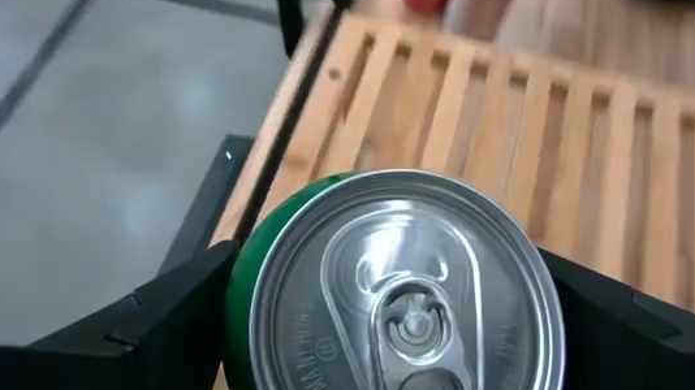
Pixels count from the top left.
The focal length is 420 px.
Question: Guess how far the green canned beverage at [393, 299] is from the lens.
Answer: 7.5 centimeters

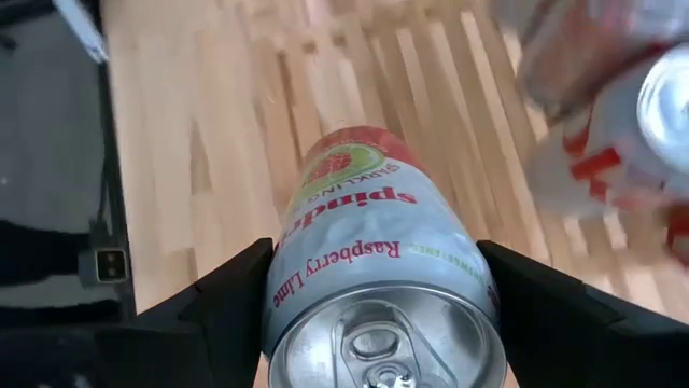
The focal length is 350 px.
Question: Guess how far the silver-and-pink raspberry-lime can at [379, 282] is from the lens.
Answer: 7.0 centimeters

